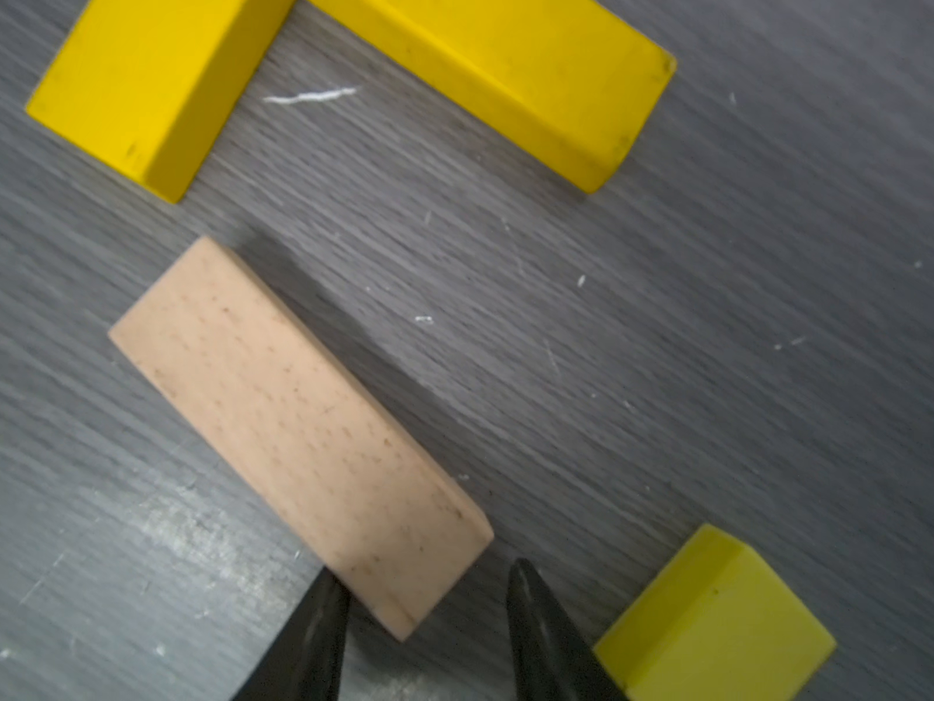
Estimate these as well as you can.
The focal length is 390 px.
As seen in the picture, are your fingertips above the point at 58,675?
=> Yes.
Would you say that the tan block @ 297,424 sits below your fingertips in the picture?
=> No.
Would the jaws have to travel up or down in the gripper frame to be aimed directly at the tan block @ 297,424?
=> Up.
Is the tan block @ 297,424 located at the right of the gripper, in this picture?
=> No.
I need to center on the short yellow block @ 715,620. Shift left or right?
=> Right.
